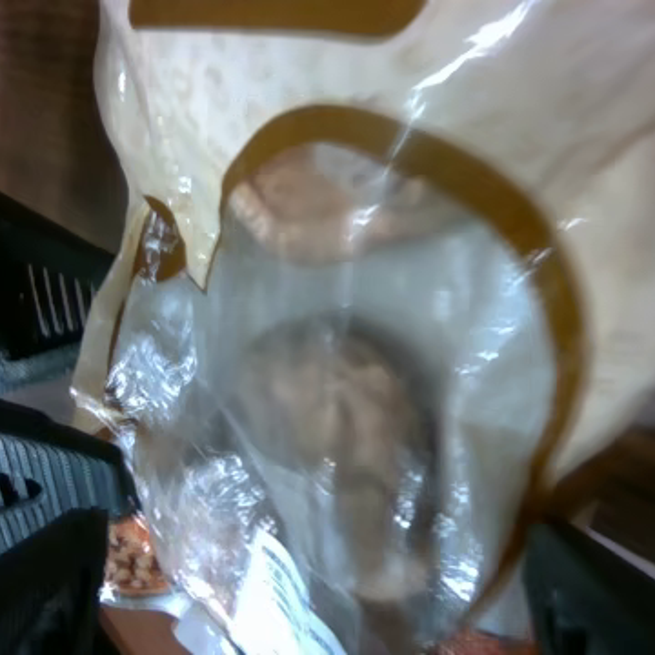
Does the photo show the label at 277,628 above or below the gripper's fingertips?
Below.
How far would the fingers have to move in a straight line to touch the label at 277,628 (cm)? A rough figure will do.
About 4 cm.
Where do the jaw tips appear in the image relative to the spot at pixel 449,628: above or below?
Above.
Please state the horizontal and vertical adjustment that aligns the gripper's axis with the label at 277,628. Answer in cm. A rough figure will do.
1 cm left, 4 cm down.
